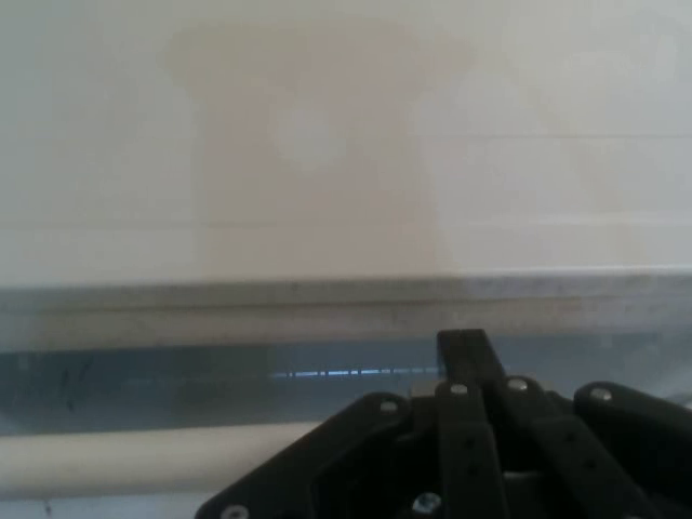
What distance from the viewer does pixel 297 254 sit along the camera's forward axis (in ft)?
0.69

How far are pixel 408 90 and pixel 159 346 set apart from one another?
131 mm

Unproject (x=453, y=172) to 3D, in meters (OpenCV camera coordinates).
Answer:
(0.038, -0.030, 0.230)

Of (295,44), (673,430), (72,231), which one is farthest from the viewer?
(295,44)

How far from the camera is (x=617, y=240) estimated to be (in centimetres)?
22.1

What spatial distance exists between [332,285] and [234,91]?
85 millimetres

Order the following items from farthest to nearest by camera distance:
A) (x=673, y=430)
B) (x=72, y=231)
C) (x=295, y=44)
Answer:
(x=295, y=44), (x=72, y=231), (x=673, y=430)

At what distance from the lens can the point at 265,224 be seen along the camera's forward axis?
0.21 m

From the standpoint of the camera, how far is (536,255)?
0.22 metres

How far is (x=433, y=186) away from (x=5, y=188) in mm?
141

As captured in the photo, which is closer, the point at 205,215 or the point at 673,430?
the point at 673,430

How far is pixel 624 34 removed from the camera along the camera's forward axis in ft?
0.88

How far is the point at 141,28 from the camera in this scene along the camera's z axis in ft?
0.83

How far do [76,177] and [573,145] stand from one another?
0.570 feet

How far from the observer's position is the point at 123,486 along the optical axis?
190mm

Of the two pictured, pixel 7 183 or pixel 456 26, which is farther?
pixel 456 26

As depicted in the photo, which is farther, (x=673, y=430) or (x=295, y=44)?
(x=295, y=44)

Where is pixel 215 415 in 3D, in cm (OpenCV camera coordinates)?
(-9.4, 11.3, 47.3)

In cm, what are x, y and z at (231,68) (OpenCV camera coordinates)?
(-4.3, -7.1, 24.6)

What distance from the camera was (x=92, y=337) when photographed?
22.6 centimetres

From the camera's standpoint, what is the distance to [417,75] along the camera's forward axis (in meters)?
0.25

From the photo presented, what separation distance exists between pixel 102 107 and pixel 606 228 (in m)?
0.18

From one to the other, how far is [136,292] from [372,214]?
3.15 inches
